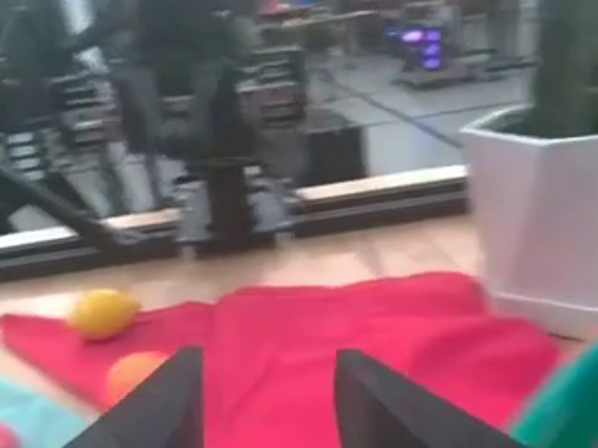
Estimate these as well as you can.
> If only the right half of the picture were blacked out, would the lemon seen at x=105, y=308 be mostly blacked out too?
No
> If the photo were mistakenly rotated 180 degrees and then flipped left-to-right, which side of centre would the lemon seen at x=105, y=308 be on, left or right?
Left
